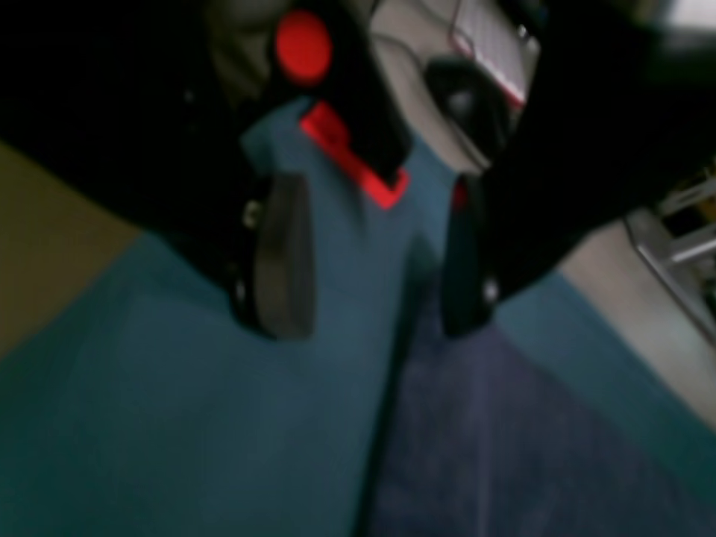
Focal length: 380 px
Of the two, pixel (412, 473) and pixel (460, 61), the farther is pixel (460, 61).
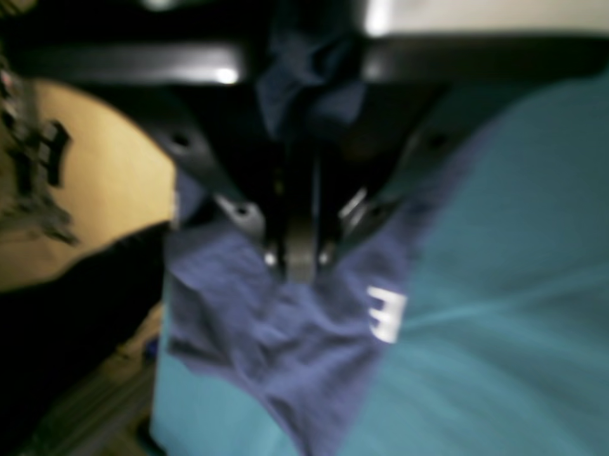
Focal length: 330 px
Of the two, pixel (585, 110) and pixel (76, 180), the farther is pixel (76, 180).
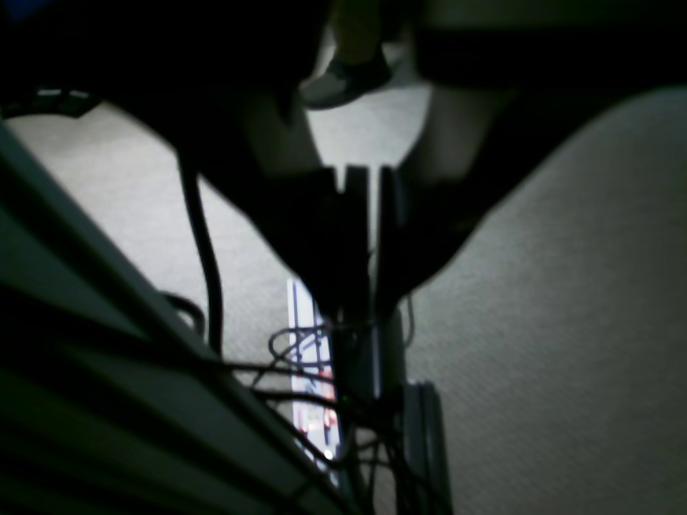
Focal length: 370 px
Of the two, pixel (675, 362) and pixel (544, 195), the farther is pixel (544, 195).
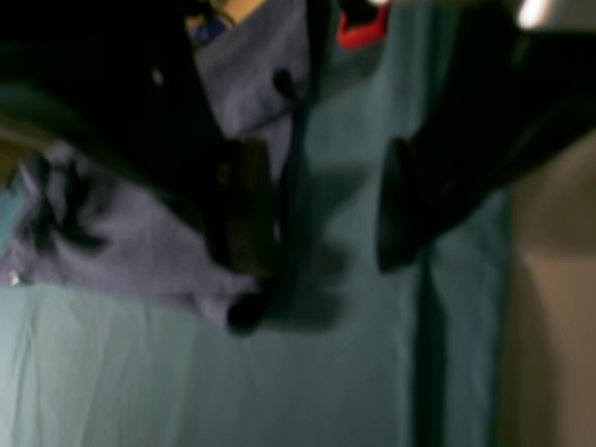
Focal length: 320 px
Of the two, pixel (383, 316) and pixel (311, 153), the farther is pixel (311, 153).
